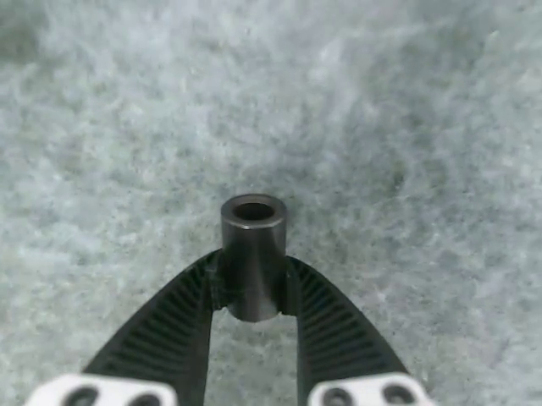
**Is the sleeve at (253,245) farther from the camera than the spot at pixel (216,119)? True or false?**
False

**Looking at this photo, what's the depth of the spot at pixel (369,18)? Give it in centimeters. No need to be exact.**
It's roughly 13 cm from the lens.

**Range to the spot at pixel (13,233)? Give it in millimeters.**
It's 128 mm away.

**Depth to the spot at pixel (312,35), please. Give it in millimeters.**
It's roughly 128 mm from the lens.

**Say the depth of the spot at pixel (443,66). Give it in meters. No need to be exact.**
Maybe 0.13 m.

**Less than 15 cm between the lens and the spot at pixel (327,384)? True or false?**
True

